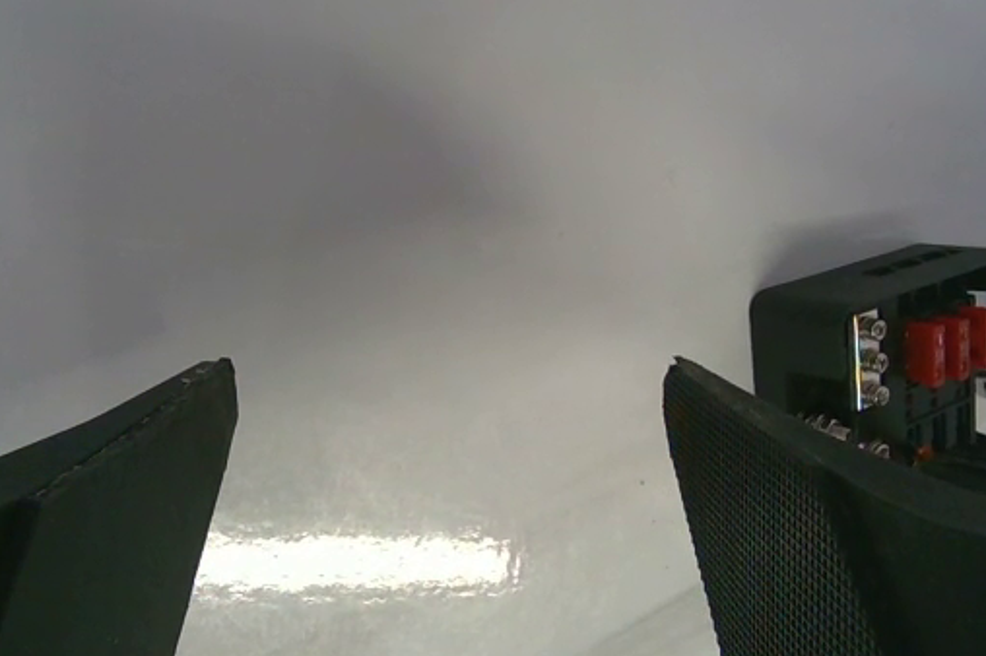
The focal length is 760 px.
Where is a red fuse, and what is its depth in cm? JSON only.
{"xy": [924, 334], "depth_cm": 22.0}
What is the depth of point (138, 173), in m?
0.158
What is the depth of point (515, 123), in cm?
19.3
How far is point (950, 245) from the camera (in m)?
0.271
